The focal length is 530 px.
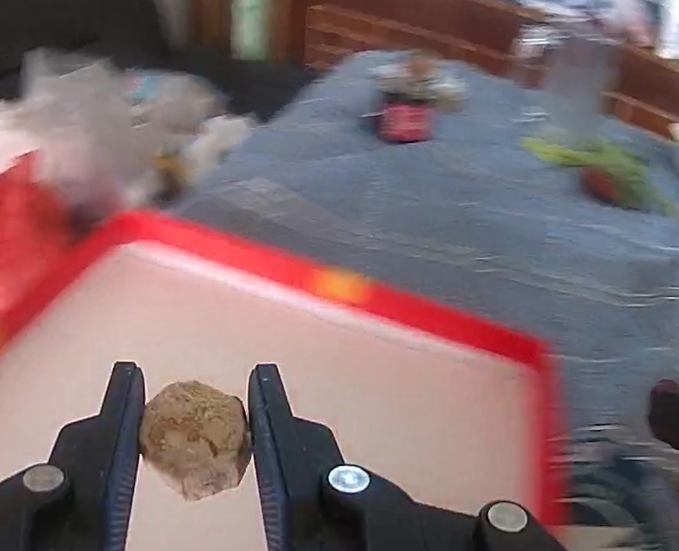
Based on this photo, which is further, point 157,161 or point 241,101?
point 241,101

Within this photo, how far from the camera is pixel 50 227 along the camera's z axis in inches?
23.79

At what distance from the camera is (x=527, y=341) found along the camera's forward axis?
10.94 inches

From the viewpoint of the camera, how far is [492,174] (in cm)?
47.8

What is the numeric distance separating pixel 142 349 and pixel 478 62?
3.356 ft

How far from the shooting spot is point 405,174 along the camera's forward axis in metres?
0.445

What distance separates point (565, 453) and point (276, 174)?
282 millimetres

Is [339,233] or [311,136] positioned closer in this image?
[339,233]

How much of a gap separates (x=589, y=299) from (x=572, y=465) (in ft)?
0.497

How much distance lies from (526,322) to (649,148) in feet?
1.608

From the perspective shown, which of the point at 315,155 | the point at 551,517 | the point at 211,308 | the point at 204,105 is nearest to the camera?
the point at 551,517

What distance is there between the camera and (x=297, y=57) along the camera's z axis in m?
1.295

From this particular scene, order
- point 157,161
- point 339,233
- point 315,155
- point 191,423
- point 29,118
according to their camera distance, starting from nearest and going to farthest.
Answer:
point 191,423, point 339,233, point 315,155, point 29,118, point 157,161

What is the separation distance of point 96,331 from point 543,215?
36.3cm

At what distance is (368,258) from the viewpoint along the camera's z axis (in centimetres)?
35.4

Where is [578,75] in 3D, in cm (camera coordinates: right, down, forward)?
(26.9, -20.2, 50.3)

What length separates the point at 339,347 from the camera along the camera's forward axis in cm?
27.5

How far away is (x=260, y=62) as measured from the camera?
1.314 meters

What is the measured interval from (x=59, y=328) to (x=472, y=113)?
520mm

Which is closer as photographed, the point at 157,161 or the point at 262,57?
the point at 157,161

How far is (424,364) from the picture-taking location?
27.8 centimetres

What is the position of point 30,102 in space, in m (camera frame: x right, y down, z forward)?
(-0.413, -0.239, 0.608)

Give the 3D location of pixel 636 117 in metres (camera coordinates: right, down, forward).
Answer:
(0.643, -0.303, 0.951)
